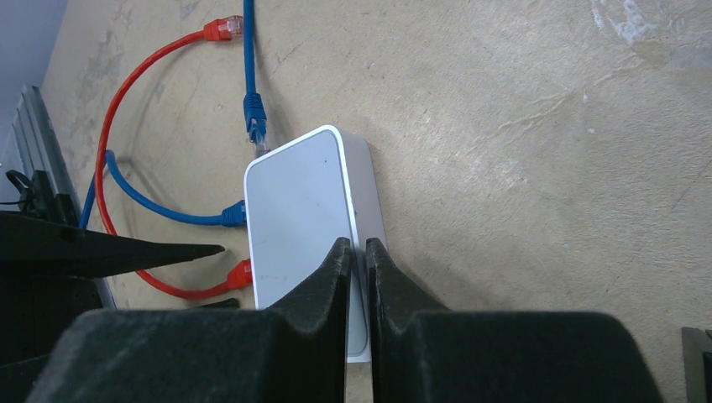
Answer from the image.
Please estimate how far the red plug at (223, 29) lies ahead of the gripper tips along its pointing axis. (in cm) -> 17
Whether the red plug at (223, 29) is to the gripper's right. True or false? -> False.
